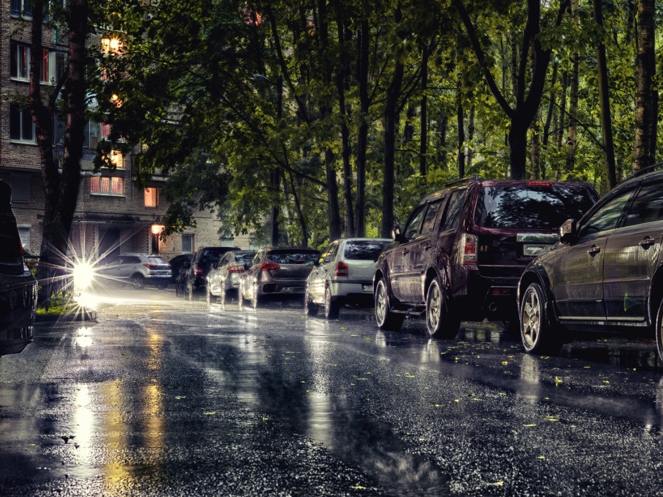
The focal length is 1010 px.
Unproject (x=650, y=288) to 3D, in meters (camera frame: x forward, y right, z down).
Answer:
(9.29, 2.95, 0.37)

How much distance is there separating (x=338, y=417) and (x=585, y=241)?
4754mm

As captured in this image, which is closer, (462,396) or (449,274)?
(462,396)

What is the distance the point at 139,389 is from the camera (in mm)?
8709

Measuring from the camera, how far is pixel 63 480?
16.5 feet

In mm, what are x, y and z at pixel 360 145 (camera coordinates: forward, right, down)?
(28464, 811, -2914)

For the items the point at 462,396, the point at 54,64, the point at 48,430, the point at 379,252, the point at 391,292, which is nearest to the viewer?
the point at 48,430

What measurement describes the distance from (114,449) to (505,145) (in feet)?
122

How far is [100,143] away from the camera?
2618cm

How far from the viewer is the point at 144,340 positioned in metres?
14.2

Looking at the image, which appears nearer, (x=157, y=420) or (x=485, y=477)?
(x=485, y=477)

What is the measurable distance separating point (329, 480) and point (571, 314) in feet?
21.2

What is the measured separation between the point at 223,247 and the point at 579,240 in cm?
2669

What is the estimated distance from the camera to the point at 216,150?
33.6 m

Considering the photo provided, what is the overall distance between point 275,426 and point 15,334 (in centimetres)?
258

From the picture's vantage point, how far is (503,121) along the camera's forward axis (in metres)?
24.3

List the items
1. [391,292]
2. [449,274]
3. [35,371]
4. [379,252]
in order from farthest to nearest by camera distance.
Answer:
[379,252], [391,292], [449,274], [35,371]

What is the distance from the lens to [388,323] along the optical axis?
16.6 m

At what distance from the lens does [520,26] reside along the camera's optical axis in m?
22.2

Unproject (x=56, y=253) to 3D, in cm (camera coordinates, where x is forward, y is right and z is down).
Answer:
(2088, -568, 11)

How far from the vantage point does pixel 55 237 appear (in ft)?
68.9

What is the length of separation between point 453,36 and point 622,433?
673 inches
